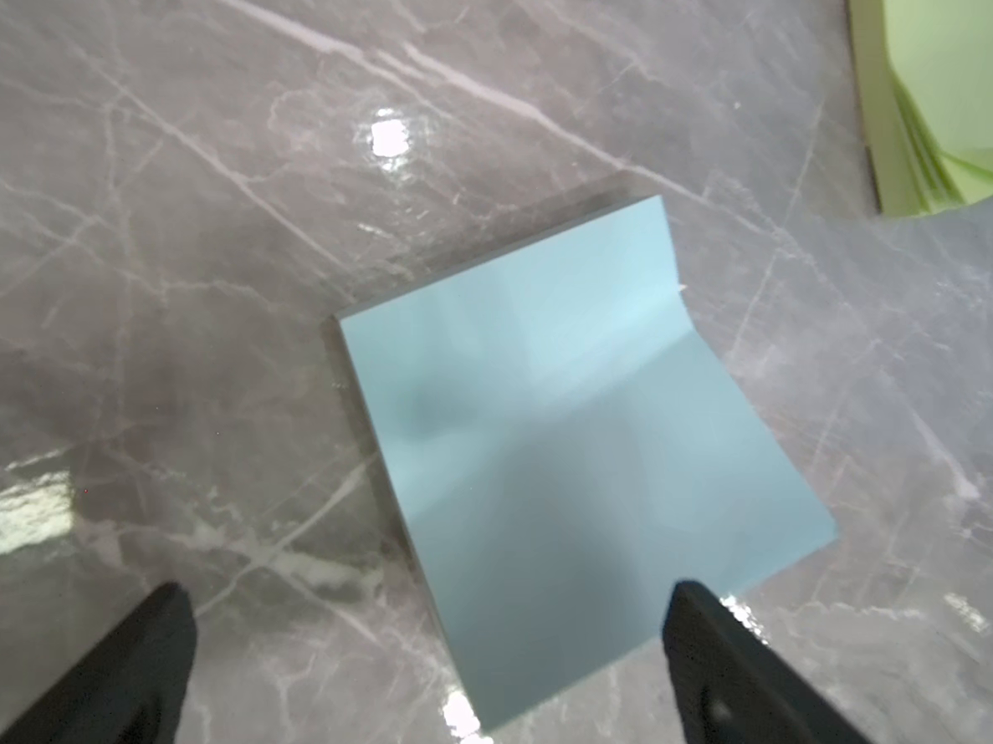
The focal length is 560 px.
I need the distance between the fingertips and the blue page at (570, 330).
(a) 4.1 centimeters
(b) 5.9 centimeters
(b) 5.9 centimeters
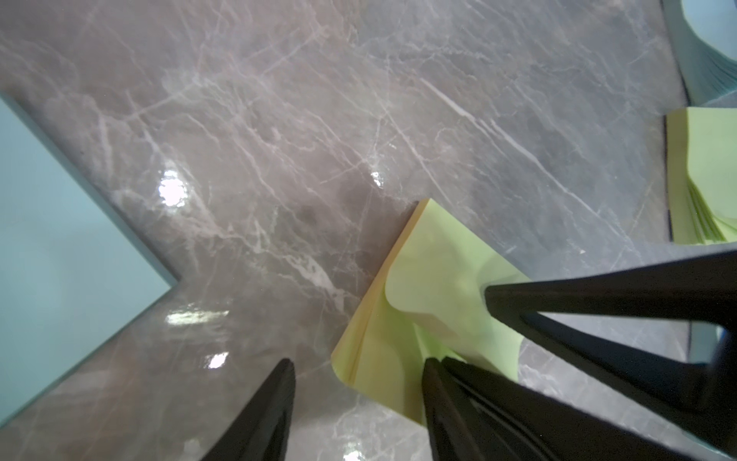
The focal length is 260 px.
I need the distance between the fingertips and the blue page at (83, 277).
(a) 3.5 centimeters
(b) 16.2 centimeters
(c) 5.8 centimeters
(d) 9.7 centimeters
(d) 9.7 centimeters
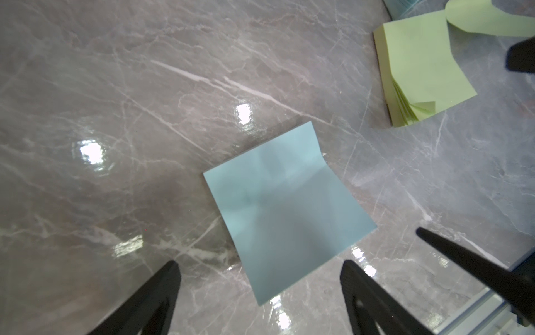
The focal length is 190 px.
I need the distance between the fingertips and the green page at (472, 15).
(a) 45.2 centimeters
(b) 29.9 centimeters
(b) 29.9 centimeters
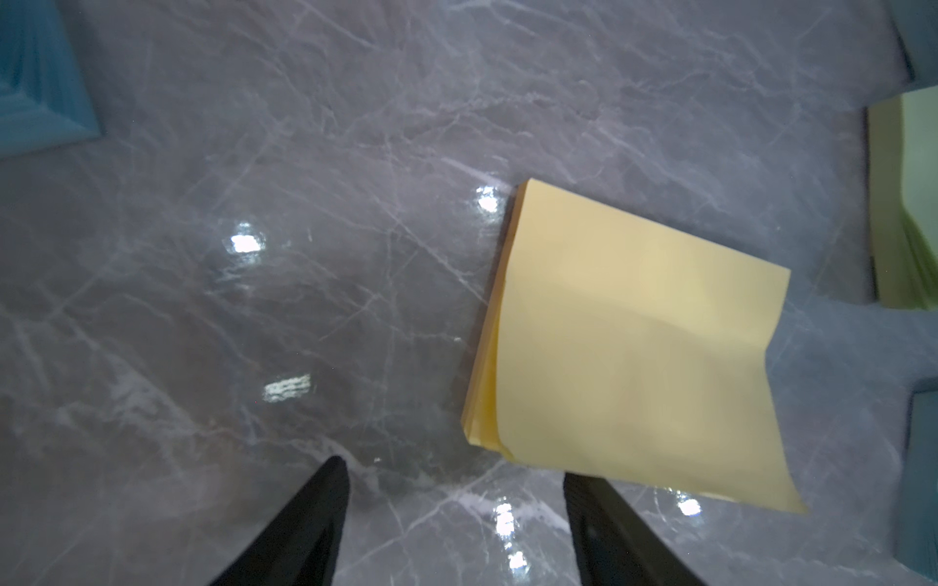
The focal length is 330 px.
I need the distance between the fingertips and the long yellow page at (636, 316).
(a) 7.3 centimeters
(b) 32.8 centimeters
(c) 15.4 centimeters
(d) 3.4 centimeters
(a) 7.3 centimeters
